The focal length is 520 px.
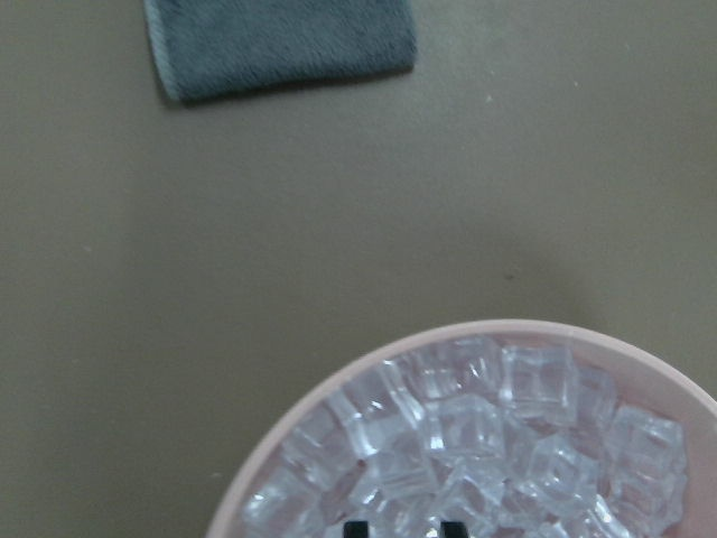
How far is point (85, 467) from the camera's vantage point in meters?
0.244

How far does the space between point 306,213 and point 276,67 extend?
0.070 meters

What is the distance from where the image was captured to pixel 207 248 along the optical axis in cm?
25.1

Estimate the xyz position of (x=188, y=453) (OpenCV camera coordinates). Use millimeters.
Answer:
(-82, 89, 248)

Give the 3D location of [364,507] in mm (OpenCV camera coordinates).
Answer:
(2, 85, 185)

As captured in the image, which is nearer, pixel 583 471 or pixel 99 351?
pixel 583 471

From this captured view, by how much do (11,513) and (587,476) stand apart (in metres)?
0.255

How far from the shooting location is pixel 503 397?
0.612ft

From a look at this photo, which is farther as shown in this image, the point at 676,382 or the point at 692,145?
the point at 692,145

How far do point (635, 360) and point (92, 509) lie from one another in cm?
24.6

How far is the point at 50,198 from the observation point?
0.807 ft

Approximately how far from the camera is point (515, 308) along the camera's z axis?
0.859 ft

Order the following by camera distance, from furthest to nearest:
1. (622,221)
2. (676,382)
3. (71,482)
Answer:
1. (622,221)
2. (71,482)
3. (676,382)

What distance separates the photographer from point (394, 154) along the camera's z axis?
25.9 centimetres

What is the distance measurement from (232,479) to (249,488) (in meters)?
0.082

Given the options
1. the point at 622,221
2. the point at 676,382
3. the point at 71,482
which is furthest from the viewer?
the point at 622,221

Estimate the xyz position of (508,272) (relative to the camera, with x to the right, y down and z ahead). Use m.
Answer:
(0.075, 0.003, 0.262)

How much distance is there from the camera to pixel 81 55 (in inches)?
9.79

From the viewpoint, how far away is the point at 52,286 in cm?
24.5

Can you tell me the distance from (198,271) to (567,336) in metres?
0.167

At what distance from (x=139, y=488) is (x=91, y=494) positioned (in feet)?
0.074

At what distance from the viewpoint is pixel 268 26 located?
0.808 ft

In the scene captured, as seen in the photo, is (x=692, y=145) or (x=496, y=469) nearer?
(x=496, y=469)
